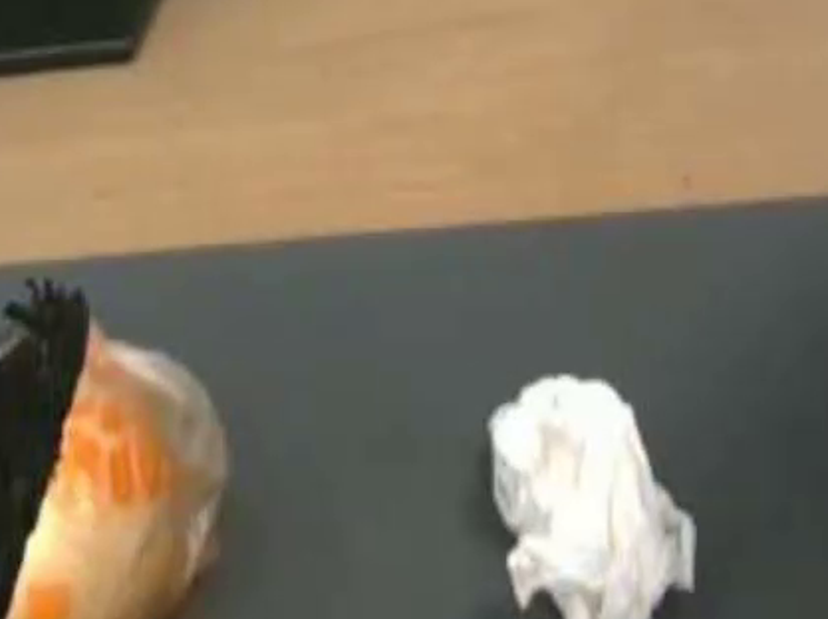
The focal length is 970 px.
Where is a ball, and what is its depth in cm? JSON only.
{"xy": [102, 534], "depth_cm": 22.8}
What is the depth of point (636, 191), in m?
0.366
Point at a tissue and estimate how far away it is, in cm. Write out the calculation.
Location: (588, 510)
Edges: (507, 561), (655, 480)
Span in pixels = √((655 − 507)² + (561 − 480)²) = 169 px
Physical span ≈ 3.8 cm
Distance from the camera = focal length × physical span / span in pixels = 970 × 3.8 / 169 = 21.8 cm
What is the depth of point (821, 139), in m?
0.371
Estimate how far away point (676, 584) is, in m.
0.231
